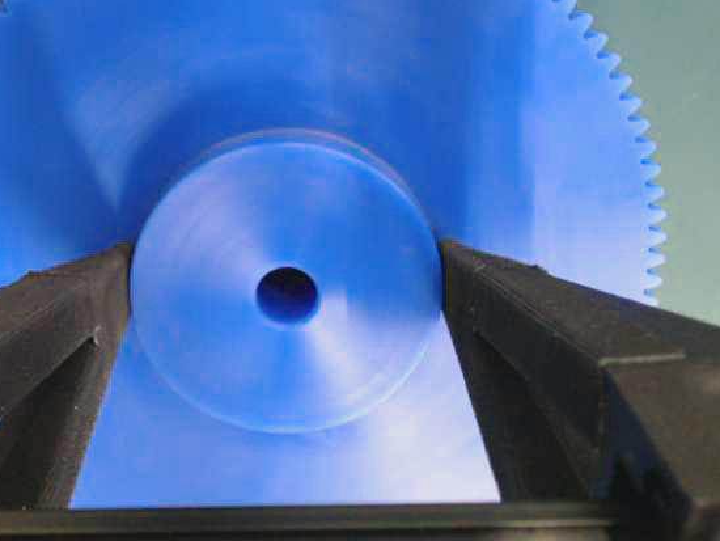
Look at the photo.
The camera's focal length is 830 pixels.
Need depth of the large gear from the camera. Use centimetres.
~15.9 centimeters.

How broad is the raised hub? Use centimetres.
~6.0 centimeters.

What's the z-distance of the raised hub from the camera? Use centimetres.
~16.5 centimeters.

